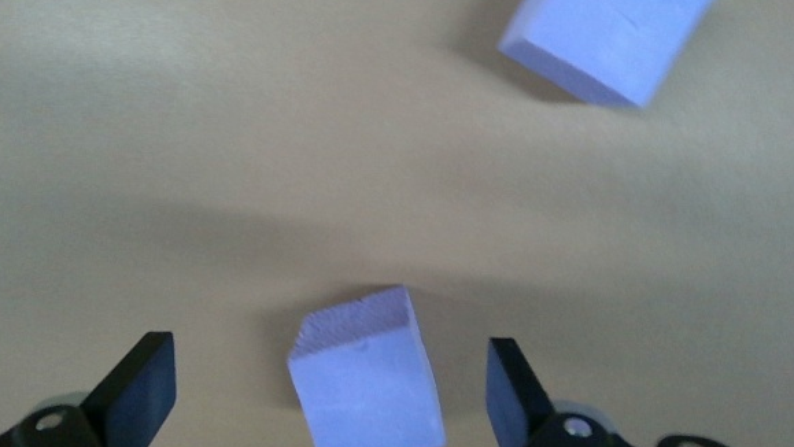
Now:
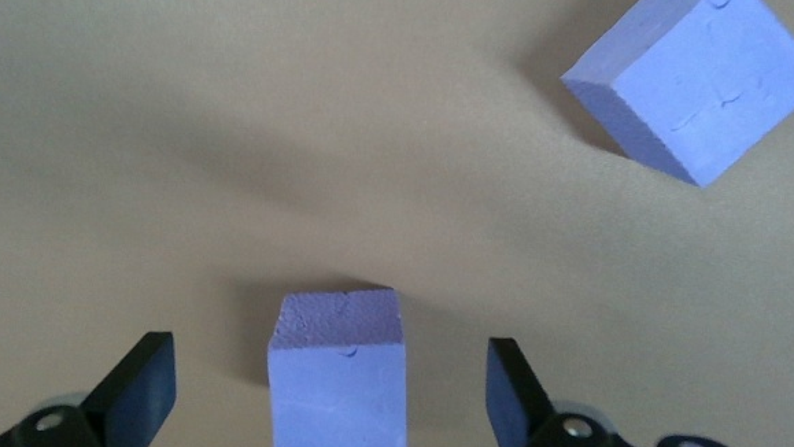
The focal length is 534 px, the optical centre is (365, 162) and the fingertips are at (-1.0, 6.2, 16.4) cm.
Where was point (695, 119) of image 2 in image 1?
[612, 44]
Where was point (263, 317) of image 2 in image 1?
[289, 340]
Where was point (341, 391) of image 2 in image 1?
[365, 386]
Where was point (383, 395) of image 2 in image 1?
[405, 380]
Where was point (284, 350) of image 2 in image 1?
[302, 358]
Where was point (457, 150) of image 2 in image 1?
[424, 140]
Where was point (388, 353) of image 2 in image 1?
[398, 339]
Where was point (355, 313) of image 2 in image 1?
[367, 313]
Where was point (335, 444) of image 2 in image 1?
[373, 439]
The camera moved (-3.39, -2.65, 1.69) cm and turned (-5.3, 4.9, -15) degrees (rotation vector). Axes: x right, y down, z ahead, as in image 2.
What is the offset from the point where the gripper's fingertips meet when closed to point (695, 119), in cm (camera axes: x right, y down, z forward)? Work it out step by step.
In image 1: (612, 44)
Lens distortion: small
Without the rotation = (612, 44) rotated by (5.3, -4.9, 15) degrees = (591, 59)
Parallax in x = 591 - 695 = -104 px
Pixels from centre = 591 - 365 = 226 px
Depth = (focal length * move right - pixels from centre * move ahead) / parallax = (534 * (-3.39) - 226 * 1.69) / (-104) = (-1810.26 - 381.94) / (-104) = -2192.2 / (-104) = 21.1 cm
Right of the camera ≈ 13.2 cm
Down from the camera ≈ -1.7 cm
Offset = (right, down, depth) - fingertips = (13.2, -1.7, 21.1) - (-1.0, 6.2, 16.4) = (14.2, -7.9, 4.7) cm
Between the fingers? no
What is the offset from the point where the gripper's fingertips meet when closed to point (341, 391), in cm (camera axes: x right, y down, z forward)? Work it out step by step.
In image 1: (365, 386)
Lens distortion: small
Without the rotation = (365, 386) rotated by (5.3, -4.9, 15) degrees = (270, 319)
Parallax in y = 319 - 391 = -72 px
Pixels from centre = 319 - 162 = 157 px
Depth = (focal length * move down - pixels from centre * move ahead) / parallax = (534 * (-2.65) - 157 * 1.69) / (-72) = (-1415.1 - 265.33) / (-72) = -1680.43 / (-72) = 23.3 cm
Right of the camera = (x - centre x) * depth / focal length = (341 - 365) * 23.3 / 534 = -1.0 cm
Down from the camera = (y - centre y) * depth / focal length = (391 - 162) * 23.3 / 534 = 10.0 cm
Offset = (right, down, depth) - fingertips = (-1.0, 10.0, 23.3) - (-1.0, 6.2, 16.4) = (0.0, 3.8, 6.9) cm
Between the fingers? no
